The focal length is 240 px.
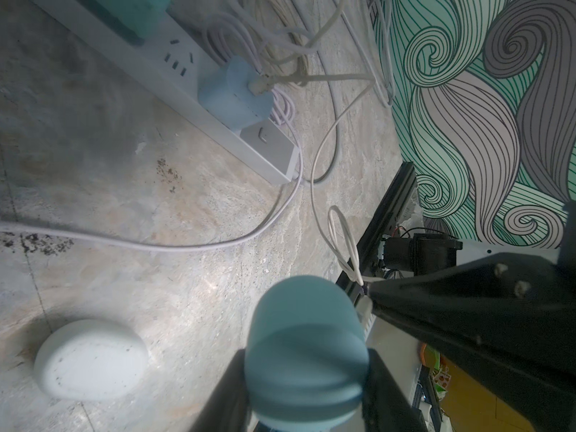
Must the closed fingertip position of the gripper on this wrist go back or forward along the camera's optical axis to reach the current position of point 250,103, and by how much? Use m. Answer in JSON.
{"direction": "forward", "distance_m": 0.093}

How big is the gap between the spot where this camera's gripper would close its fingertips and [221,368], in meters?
0.194

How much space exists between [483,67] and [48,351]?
0.736 meters

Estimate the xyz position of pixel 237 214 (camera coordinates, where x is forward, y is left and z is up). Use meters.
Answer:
(0.263, 0.053, 0.001)

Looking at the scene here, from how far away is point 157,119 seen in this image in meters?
0.211

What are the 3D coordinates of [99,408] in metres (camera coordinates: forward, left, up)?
(0.182, 0.137, -0.131)

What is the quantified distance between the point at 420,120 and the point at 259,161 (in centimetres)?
52.7

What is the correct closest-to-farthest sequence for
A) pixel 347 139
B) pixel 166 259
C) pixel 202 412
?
pixel 202 412
pixel 166 259
pixel 347 139

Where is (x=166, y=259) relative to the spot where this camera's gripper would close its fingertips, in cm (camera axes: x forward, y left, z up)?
(12.1, 10.9, 1.7)

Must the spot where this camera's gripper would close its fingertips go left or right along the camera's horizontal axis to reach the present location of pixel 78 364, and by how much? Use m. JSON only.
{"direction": "left", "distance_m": 0.134}

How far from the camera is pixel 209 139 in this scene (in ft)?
0.797

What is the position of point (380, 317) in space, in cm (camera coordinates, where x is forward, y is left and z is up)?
(12.0, -4.7, -4.8)

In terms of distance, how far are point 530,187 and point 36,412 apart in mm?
842

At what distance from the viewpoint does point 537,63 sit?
43.7 cm

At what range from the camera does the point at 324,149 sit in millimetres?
369

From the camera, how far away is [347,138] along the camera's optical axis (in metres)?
0.416

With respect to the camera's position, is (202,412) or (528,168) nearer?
(202,412)

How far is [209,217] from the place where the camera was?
0.242 metres

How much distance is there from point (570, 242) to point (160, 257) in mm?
260

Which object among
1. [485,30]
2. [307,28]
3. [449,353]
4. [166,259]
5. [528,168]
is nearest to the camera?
[449,353]

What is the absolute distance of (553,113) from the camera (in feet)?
1.499

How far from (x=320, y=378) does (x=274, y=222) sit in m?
0.228

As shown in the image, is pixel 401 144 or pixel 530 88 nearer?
pixel 530 88

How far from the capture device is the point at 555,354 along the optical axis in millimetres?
74

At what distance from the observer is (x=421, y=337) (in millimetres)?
105

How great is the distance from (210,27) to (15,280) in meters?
0.240

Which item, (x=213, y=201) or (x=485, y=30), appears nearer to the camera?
(x=213, y=201)
